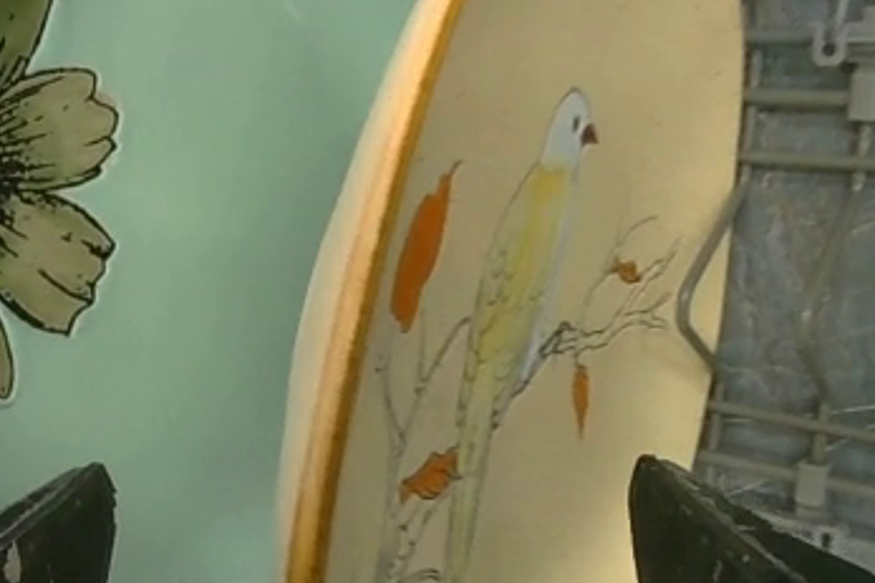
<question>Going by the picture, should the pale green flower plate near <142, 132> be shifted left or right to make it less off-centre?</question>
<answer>Right.</answer>
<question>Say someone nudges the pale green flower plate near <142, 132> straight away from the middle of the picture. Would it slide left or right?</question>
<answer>Left.</answer>
